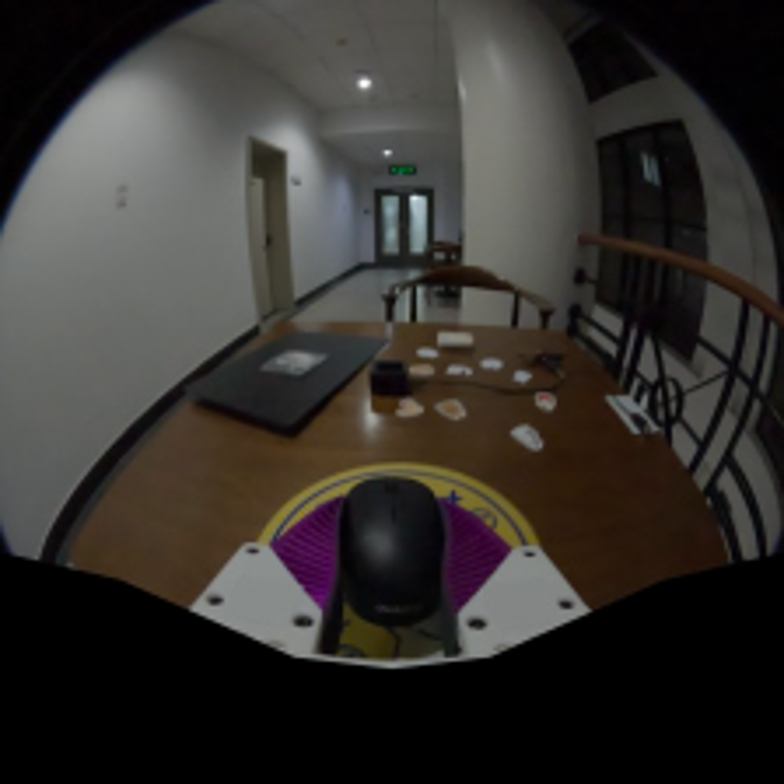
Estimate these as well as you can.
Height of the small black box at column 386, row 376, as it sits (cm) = 3.2
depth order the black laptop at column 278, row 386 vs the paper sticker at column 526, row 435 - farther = black laptop
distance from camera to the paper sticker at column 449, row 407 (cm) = 38.8
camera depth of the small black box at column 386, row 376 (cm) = 40.5
